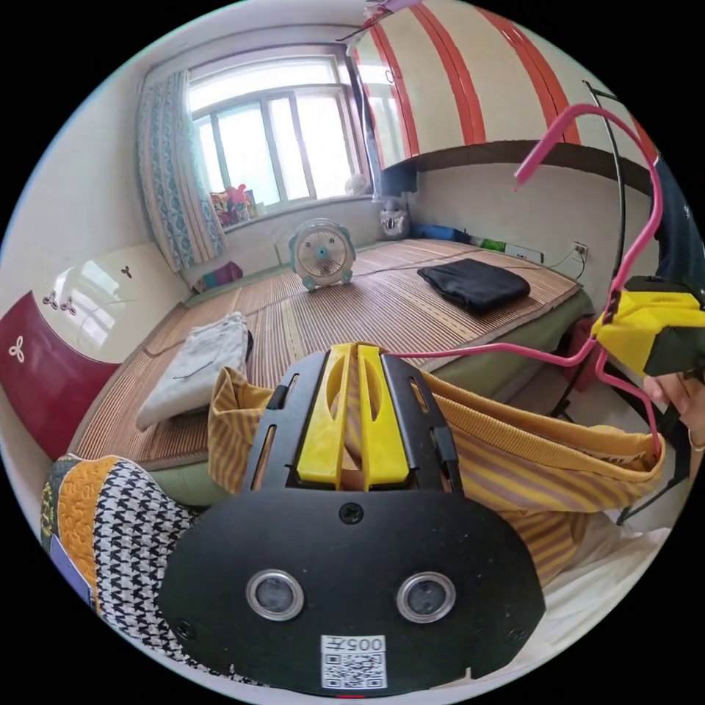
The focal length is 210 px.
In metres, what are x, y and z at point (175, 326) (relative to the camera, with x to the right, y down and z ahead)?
(-1.373, -0.228, 1.212)

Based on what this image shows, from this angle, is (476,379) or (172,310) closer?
(476,379)

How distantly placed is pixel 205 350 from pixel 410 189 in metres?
2.497

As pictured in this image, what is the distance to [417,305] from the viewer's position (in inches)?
30.41

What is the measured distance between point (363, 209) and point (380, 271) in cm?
143.8

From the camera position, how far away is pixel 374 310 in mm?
801

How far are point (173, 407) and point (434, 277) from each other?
1032mm

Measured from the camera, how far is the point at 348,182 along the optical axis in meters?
1.965

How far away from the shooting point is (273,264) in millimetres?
2012

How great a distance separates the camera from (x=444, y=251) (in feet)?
4.584

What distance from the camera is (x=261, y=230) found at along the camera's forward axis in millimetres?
1784

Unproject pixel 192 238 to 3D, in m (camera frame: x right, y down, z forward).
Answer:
(-1.594, -1.145, 1.432)

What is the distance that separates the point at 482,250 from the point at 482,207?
1.572 ft

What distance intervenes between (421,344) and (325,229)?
84.8cm

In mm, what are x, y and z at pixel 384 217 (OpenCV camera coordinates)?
(316, -1542, 1997)

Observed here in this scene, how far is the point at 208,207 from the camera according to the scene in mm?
1382

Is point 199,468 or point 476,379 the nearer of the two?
point 199,468

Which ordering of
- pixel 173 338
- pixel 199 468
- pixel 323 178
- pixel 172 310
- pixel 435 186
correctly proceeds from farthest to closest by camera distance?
1. pixel 323 178
2. pixel 435 186
3. pixel 172 310
4. pixel 173 338
5. pixel 199 468

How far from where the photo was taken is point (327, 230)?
1.000 meters

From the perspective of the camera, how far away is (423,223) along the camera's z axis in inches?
81.90

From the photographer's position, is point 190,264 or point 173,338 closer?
point 173,338

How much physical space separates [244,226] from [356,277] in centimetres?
151.4

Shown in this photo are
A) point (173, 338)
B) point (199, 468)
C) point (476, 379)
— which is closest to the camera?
point (199, 468)
